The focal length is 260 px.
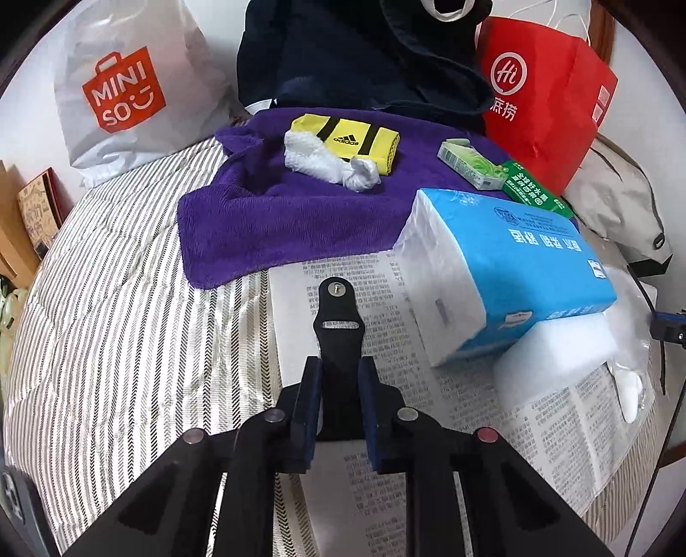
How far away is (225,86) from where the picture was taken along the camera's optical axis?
24.9cm

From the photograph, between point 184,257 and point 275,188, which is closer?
point 184,257

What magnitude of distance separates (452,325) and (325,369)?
6.3 cm

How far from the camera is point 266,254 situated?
153 mm

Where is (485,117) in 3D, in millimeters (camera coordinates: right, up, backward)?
(240, 294, -304)

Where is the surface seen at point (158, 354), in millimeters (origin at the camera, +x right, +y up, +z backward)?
(-100, -32, -120)

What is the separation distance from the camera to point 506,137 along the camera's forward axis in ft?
0.912

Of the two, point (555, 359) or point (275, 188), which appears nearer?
point (555, 359)

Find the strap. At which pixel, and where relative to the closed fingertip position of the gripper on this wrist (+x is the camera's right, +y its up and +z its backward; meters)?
(338, 326), offset (0.000, 0.020, -0.005)

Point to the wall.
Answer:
(223, 51)

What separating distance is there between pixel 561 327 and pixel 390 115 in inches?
11.78

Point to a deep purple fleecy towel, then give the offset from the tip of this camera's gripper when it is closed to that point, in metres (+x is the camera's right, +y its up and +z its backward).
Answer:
[279, 223], offset (-0.033, 0.077, -0.014)

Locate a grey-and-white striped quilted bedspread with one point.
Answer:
[108,326]

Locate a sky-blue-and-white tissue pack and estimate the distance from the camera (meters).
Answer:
(515, 273), 0.098 meters

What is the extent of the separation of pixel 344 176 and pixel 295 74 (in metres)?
0.222

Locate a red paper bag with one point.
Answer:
(552, 98)

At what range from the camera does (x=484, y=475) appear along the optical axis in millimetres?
52

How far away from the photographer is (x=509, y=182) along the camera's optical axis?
246mm

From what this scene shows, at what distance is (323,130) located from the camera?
229 millimetres

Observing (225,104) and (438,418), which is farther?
(225,104)

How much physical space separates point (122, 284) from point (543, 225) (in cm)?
28.9

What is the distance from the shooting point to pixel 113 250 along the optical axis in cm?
15.8

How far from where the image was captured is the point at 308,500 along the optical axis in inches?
3.48
